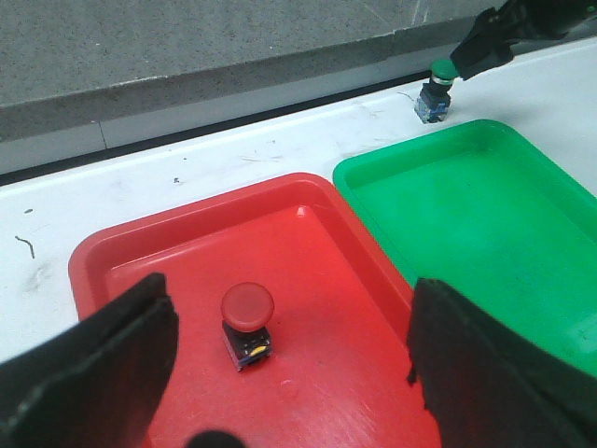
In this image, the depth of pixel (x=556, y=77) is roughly 72.8 centimetres.
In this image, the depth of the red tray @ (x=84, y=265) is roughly 39.2 centimetres.
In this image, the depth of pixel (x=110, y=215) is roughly 46.7 centimetres.
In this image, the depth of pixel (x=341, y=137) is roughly 58.5 centimetres.
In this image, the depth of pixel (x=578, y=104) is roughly 68.2 centimetres.
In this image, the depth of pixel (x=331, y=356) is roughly 38.5 centimetres.
